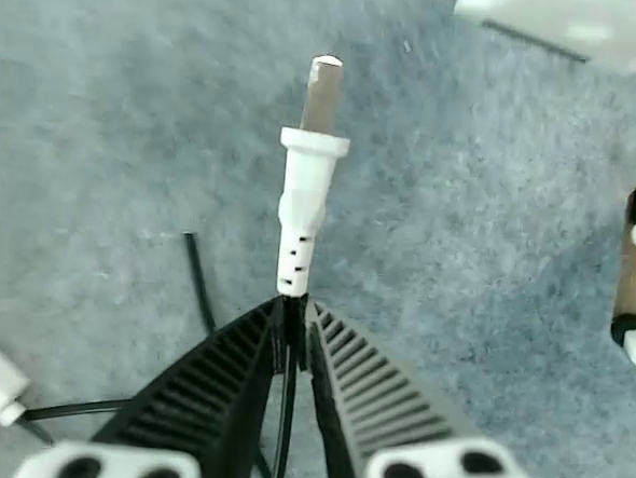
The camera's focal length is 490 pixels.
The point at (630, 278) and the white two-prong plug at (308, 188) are 141 millimeters apart.
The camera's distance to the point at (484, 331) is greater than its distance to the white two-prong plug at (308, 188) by 78 millimeters.
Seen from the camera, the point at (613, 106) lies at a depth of 181 millimeters.
